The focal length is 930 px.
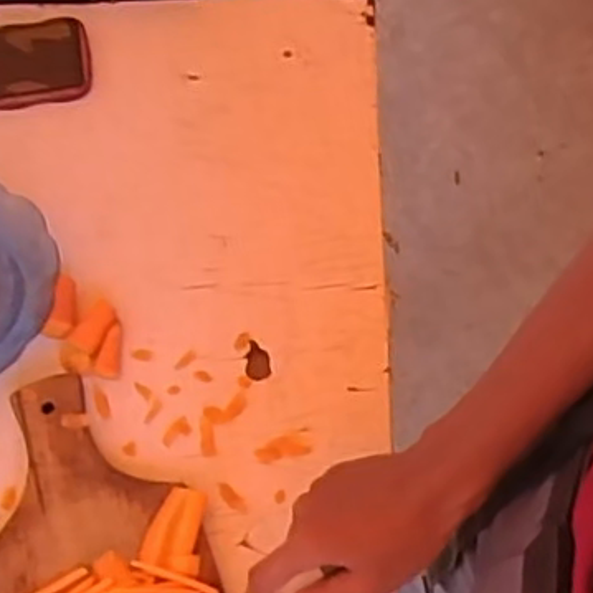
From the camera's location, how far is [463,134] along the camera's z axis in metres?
1.623

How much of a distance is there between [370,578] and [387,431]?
172 mm

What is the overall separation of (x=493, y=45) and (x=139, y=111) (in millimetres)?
1062

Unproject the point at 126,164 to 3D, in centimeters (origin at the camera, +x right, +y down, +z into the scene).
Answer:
(-13.7, -10.5, 76.1)

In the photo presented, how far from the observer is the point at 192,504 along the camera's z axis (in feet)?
2.055

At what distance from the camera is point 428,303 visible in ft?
4.917

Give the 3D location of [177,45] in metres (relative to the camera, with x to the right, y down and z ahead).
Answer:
(-0.100, -0.211, 0.808)

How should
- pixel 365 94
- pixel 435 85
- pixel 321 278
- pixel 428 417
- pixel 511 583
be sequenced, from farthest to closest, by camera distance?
pixel 435 85, pixel 428 417, pixel 365 94, pixel 321 278, pixel 511 583

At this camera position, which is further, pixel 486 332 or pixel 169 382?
pixel 486 332

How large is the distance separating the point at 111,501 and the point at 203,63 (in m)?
0.379

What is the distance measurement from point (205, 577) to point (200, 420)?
0.387 ft

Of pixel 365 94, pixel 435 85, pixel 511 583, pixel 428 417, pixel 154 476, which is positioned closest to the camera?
pixel 511 583

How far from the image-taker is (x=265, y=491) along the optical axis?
0.645m

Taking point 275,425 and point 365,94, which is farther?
point 365,94

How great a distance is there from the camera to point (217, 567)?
2.016 ft

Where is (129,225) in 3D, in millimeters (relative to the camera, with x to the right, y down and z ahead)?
(-130, -55, 736)

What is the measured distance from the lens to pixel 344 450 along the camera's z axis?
0.658 metres

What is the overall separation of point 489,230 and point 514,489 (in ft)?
3.524

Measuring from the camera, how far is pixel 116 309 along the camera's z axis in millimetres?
705

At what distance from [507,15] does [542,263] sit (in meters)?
0.496

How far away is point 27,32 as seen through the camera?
82.2 centimetres

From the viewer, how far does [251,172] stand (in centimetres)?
76.2
